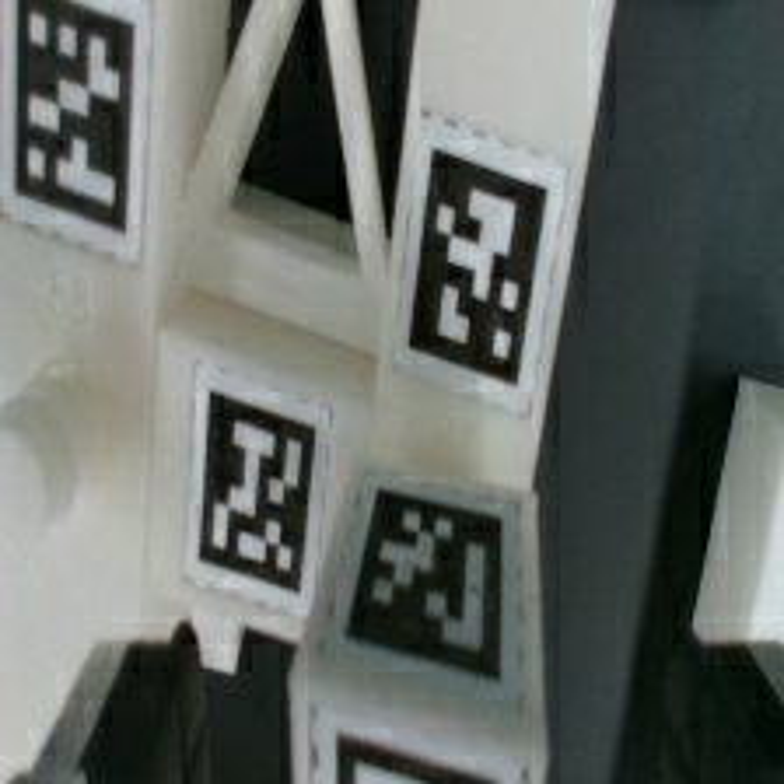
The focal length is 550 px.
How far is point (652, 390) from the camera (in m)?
0.20
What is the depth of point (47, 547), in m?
0.11
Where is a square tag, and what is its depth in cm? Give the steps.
Location: (260, 453)
Opposite edges: (193, 486), (323, 494)
Apparent size = √((323 - 193)² + (494 - 486)²) = 130 px
Physical size ≈ 2.4 cm
Depth = focal length · physical size / apparent size = 550 · 2.4 / 130 = 10.2 cm
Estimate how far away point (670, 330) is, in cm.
19.5
